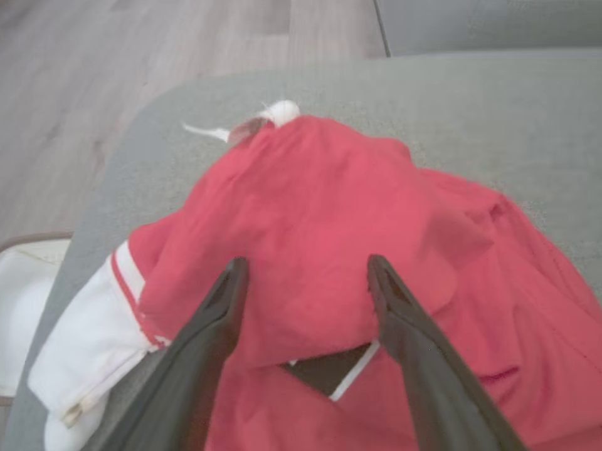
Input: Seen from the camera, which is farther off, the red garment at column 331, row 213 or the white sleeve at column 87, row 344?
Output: white sleeve
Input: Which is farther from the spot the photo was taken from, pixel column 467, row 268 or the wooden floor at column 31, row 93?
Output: wooden floor at column 31, row 93
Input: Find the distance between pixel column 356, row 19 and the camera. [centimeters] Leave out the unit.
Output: 101.3
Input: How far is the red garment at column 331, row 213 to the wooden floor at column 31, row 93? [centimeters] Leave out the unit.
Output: 134.4
